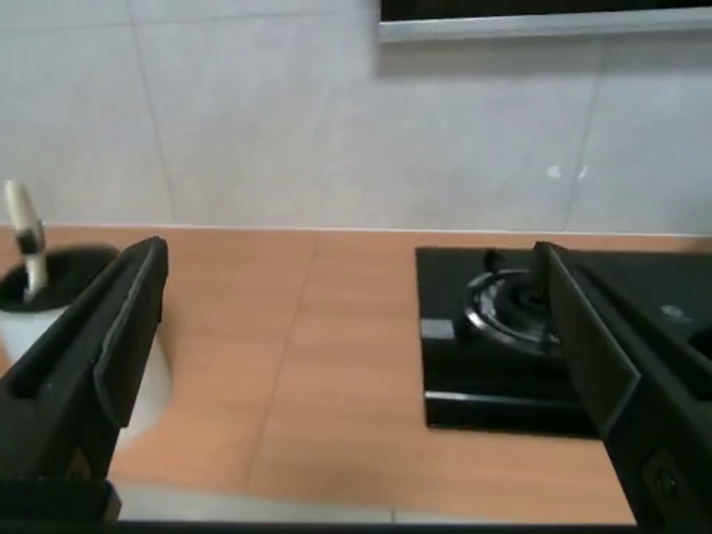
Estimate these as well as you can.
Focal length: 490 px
Taking 200 mm as the threshold, is the holder at pixel (31, 321) beyond it from the camera? Format: JSON
Answer: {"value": true}
farther from camera: the spot at (515, 55) than the hob at pixel (513, 341)? Format: JSON
Answer: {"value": true}
Tell me how much more distant the spot at (103, 192) is than the spot at (177, 502). In millimeters, please. Format: JSON
Answer: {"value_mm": 474}
Report the depth value at the spot at (264, 67). In millimeters, please. Format: JSON
Answer: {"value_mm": 827}
